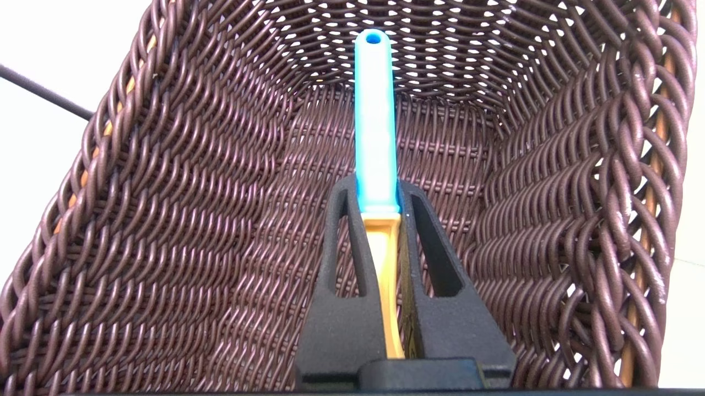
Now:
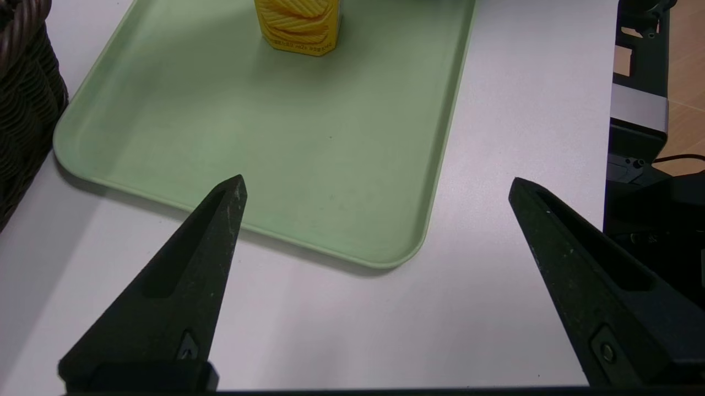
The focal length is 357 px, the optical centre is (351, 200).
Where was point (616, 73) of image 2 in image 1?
out of view
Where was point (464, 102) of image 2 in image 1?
out of view
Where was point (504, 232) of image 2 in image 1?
out of view
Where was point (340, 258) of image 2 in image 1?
out of view
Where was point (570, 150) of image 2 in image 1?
out of view
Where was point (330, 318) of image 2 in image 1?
out of view
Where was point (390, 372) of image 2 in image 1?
out of view
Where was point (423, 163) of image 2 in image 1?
out of view
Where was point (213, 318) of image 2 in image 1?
on the gripper
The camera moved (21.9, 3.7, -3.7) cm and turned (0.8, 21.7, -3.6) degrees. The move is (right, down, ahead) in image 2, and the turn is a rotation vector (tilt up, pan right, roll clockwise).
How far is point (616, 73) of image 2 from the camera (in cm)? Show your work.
Same point in image 1: out of view, so can't triangulate
Estimated depth: about 44.8 cm
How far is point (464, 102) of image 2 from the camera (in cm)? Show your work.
Same point in image 1: out of view, so can't triangulate
Estimated depth: about 29.9 cm
